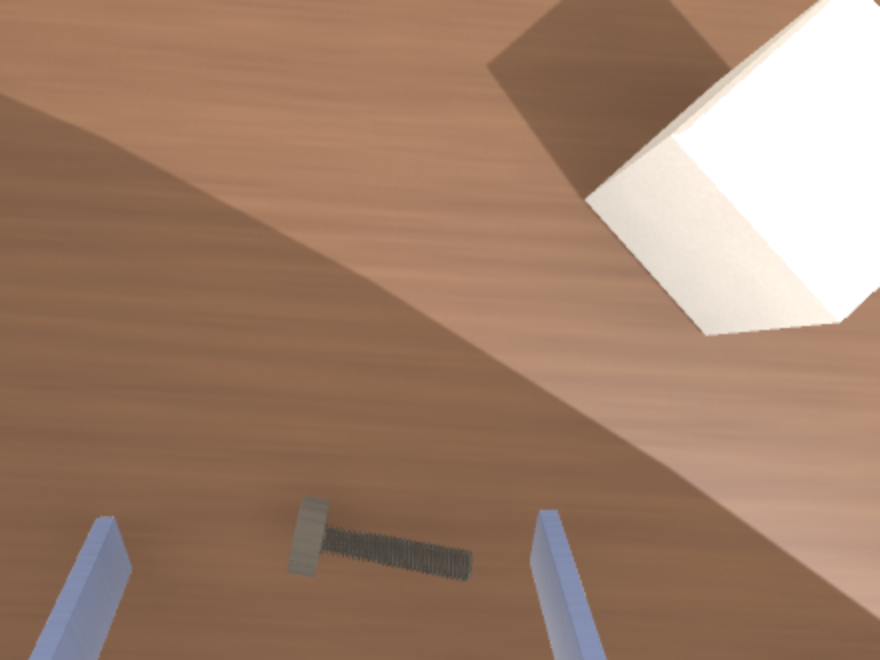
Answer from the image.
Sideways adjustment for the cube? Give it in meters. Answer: right by 0.073 m
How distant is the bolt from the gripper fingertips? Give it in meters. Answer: 0.009 m
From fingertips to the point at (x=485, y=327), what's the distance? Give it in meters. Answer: 0.052 m
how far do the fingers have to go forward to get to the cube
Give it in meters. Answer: 0.010 m
